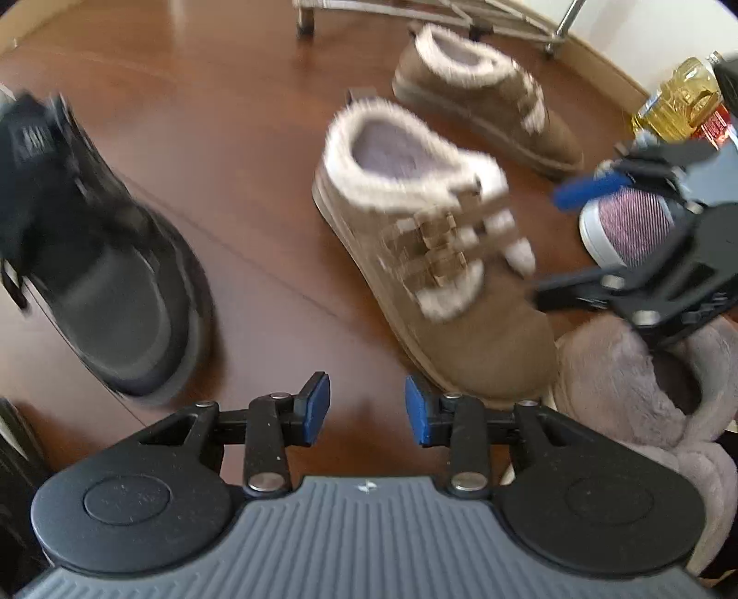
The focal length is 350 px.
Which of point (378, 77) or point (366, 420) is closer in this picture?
point (366, 420)

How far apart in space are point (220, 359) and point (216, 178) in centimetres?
13.8

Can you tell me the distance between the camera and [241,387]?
0.187 m

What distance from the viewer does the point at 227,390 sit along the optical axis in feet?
0.608

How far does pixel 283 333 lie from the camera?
7.94 inches

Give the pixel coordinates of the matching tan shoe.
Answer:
[485, 97]

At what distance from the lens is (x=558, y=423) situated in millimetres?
80

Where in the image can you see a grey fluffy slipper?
[646,392]

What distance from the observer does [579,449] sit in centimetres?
6.4

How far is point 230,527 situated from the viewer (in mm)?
47

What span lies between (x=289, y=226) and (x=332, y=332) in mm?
80

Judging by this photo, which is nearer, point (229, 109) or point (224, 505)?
point (224, 505)

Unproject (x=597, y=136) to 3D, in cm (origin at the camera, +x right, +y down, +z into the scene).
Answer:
(32.0, -23.6, 36.5)

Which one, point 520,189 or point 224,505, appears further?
point 520,189

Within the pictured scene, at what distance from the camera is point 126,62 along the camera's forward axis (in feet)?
0.902

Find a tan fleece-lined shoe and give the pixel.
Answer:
[429,244]

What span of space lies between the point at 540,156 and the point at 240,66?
326 mm

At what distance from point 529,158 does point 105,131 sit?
1.393ft

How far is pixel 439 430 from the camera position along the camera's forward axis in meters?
0.093

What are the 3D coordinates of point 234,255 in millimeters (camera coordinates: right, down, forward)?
(-91, -32, 212)
